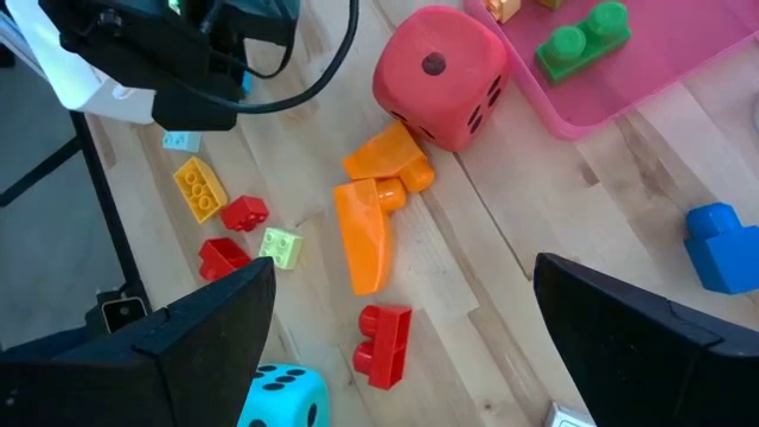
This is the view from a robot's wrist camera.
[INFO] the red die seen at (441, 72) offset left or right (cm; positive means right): 3.3
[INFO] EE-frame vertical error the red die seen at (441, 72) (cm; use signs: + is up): 5.3
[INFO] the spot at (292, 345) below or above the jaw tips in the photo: below
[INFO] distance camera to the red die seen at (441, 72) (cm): 26.9
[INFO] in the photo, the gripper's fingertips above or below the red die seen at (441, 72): below
